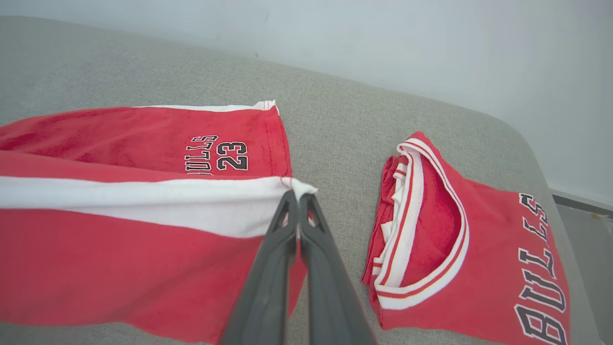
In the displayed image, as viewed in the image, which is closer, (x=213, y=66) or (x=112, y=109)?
(x=112, y=109)

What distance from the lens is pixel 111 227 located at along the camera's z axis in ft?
0.568

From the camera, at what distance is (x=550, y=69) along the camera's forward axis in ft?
1.439

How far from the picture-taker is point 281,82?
339 millimetres

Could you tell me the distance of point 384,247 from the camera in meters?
0.220

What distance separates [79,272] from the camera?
0.161 metres

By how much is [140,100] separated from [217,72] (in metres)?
0.110

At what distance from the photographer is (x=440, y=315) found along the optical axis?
19.2cm

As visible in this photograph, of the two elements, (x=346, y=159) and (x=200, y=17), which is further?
(x=200, y=17)

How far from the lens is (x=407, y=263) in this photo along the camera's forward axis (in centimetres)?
20.4

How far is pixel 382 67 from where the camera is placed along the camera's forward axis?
0.509 metres

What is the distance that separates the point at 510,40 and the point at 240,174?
554 mm

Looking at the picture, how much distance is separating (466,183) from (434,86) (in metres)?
0.372

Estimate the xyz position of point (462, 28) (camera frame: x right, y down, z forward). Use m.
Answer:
(0.292, -0.301, 0.418)

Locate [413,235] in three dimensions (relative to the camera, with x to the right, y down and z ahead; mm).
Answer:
(102, 43, 218)

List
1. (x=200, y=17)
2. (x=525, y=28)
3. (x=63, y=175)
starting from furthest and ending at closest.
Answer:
(x=200, y=17) → (x=525, y=28) → (x=63, y=175)

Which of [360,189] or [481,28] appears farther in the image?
[481,28]

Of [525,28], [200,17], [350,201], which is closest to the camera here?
[350,201]

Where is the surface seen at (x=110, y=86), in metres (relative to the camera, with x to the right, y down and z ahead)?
(-0.248, -0.131, 0.288)

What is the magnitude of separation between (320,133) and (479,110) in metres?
0.484

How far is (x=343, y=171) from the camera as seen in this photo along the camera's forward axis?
266 mm

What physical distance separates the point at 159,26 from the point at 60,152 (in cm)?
47.3

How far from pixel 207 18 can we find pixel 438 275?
62.7cm
